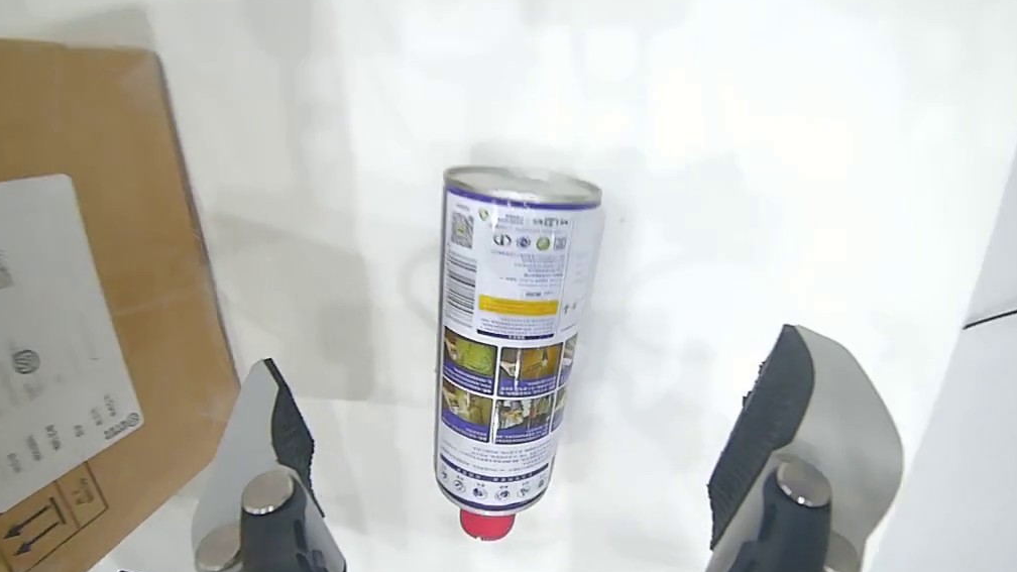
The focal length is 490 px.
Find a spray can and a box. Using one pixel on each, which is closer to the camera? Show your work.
Spray can: pixel (522, 233), depth ≈ 18.1 cm
Box: pixel (114, 89), depth ≈ 22.5 cm
Compare the depths: 18.1 < 22.5
Closer: spray can
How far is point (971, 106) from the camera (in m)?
0.196
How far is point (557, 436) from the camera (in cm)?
23.7
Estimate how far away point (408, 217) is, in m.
0.256
